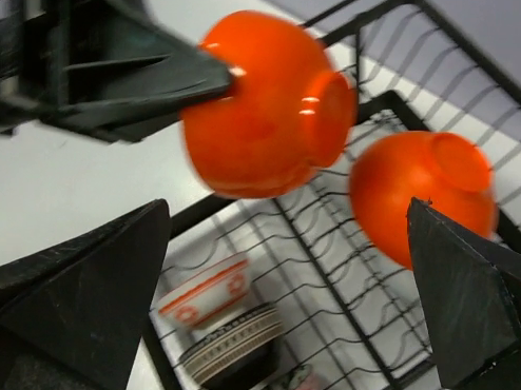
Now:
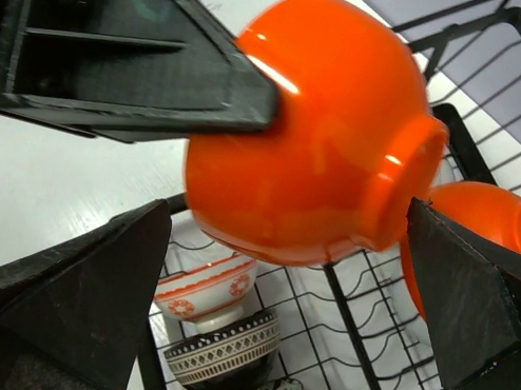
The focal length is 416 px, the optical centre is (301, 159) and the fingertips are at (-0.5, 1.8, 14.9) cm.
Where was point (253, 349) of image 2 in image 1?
[258, 335]
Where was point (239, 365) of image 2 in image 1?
[247, 352]
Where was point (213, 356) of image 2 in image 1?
[221, 349]
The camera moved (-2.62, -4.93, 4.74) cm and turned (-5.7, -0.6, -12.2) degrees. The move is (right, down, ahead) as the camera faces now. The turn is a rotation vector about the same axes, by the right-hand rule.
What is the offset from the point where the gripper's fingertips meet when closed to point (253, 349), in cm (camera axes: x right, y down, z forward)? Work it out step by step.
In image 1: (258, 335)
Lens distortion: small
Corrected for the turn = (258, 335) rotated by (5.7, 0.6, 12.2) degrees = (233, 276)
Shift in y = 276 - 349 = -73 px
Pixels from centre = 276 - 159 = 117 px
Depth = (focal length * move down - pixels from centre * move ahead) / shift = (416 * (-4.93) - 117 * 4.74) / (-73) = (-2050.88 - 554.58) / (-73) = -2605.46 / (-73) = 35.7 cm
Right of the camera = (x - centre x) * depth / focal length = (253 - 301) * 35.7 / 416 = -4.1 cm
Down from the camera = (y - centre y) * depth / focal length = (349 - 159) * 35.7 / 416 = 16.3 cm
From the fingertips = (right, down, depth) - fingertips = (-4.1, 16.3, 35.7) - (-0.5, 1.8, 14.9) = (-3.6, 14.5, 20.8) cm
Between the fingers? no
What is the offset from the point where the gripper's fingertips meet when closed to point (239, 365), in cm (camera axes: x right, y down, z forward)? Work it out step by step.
In image 1: (247, 352)
Lens distortion: small
Corrected for the turn = (247, 352) rotated by (5.7, 0.6, 12.2) degrees = (220, 289)
Shift in y = 289 - 365 = -76 px
Pixels from centre = 289 - 159 = 130 px
Depth = (focal length * move down - pixels from centre * move ahead) / shift = (416 * (-4.93) - 130 * 4.74) / (-76) = (-2050.88 - 616.2) / (-76) = -2667.08 / (-76) = 35.1 cm
Right of the camera: about -5.2 cm
Down from the camera: about 17.6 cm
From the fingertips = (right, down, depth) - fingertips = (-5.2, 17.6, 35.1) - (-0.5, 1.8, 14.9) = (-4.7, 15.8, 20.2) cm
Between the fingers? no
